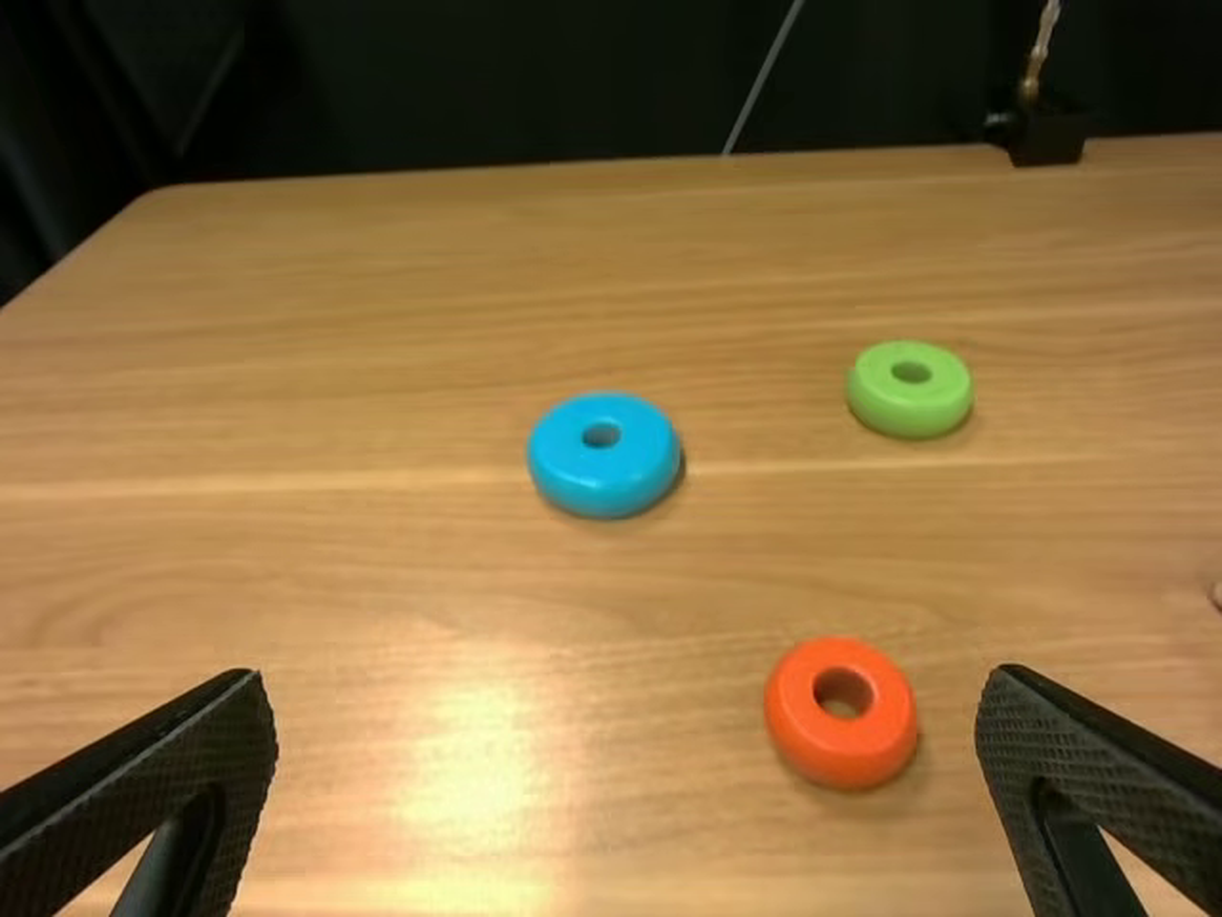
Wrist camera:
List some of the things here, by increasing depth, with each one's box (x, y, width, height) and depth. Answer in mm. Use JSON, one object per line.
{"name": "red ring", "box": [766, 638, 152, 151], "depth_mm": 198}
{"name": "blue ring", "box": [527, 394, 155, 124], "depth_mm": 293}
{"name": "green ring", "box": [848, 340, 126, 99], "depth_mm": 314}

